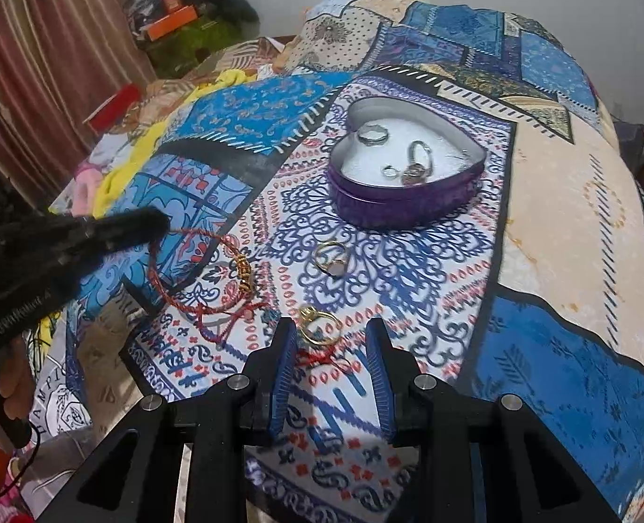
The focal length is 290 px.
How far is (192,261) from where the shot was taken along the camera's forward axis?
7.45 inches

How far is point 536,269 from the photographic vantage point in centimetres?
13.4

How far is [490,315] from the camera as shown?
12.1 centimetres

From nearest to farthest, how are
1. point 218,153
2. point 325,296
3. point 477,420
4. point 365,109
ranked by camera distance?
point 477,420 → point 325,296 → point 365,109 → point 218,153

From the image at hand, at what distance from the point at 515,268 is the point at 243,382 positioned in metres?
0.14

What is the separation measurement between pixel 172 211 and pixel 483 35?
2.503 feet

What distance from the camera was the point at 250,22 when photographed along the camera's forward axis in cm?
129.8

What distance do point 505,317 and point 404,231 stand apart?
0.252 feet

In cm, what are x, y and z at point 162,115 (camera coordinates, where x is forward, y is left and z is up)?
(71.8, 49.8, 44.9)

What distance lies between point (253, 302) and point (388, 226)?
0.09 m

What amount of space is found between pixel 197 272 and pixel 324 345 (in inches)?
4.10

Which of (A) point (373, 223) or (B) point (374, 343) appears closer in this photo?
(B) point (374, 343)

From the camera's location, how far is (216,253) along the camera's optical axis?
188 mm

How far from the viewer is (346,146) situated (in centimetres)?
16.8

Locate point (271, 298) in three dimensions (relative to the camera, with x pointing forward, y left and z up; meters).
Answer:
(0.154, 0.027, -0.020)

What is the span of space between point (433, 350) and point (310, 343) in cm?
5.7

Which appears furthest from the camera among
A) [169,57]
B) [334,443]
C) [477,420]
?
[169,57]

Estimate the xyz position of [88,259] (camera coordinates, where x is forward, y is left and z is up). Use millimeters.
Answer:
(96, 101, 0)

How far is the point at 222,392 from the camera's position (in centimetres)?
7.3

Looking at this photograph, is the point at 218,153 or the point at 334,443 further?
the point at 218,153

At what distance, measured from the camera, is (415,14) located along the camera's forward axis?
1.677ft

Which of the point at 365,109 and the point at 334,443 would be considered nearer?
the point at 334,443

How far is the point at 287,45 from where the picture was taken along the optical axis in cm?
63.1
